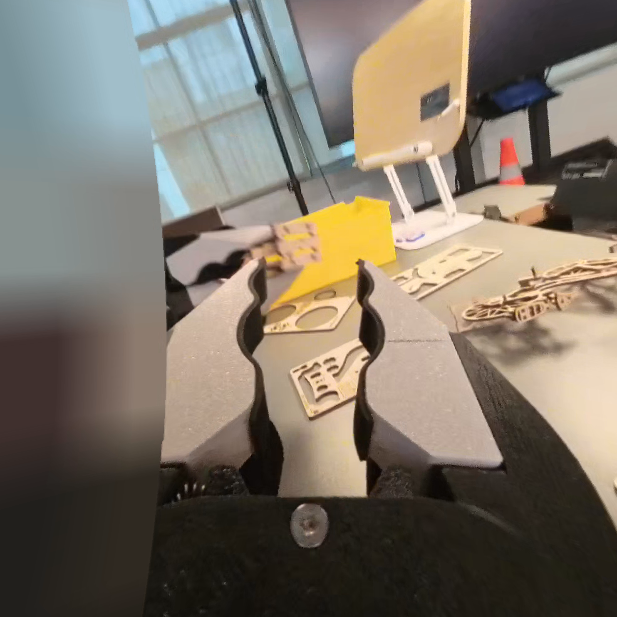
Of the two, the yellow box @ <350, 239> and the spot at pixel <208, 38>, the farther is the spot at pixel <208, 38>.
The photo places the table @ <561, 390> at a depth of 24.7 centimeters.
Seen from the camera, the cut-out sheets @ <328, 377> lie at a depth of 35.8 centimeters.
Along the camera's viewing axis, the wooden model @ <553, 293> is 29.9 centimeters out.
The distance between the lens and the spot at pixel <307, 383> is 36.8 centimeters.
